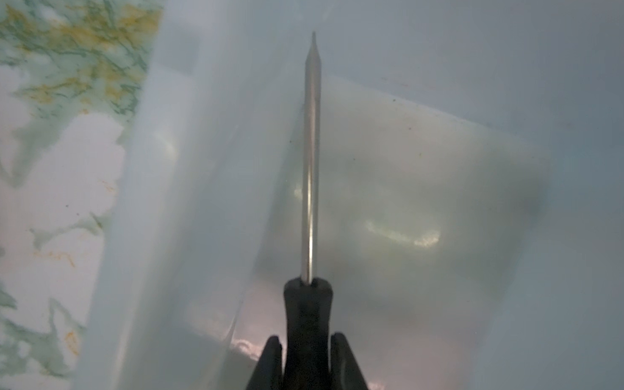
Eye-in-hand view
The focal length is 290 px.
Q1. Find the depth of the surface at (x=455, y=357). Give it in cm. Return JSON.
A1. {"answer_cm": 12.2}

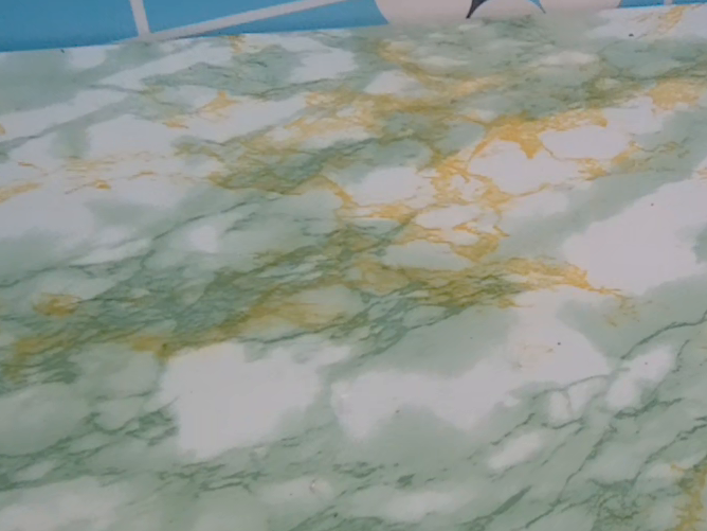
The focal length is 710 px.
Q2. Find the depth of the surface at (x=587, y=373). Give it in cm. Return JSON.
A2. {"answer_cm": 21.7}

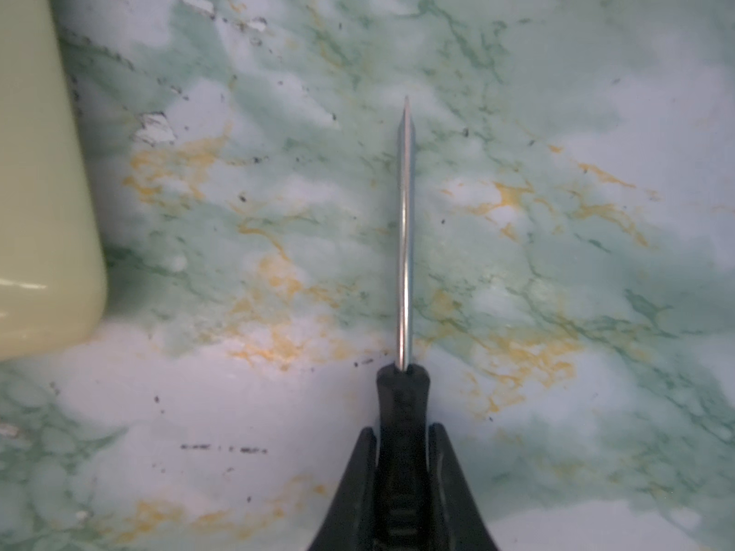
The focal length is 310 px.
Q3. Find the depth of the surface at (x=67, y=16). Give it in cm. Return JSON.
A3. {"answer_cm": 9.0}

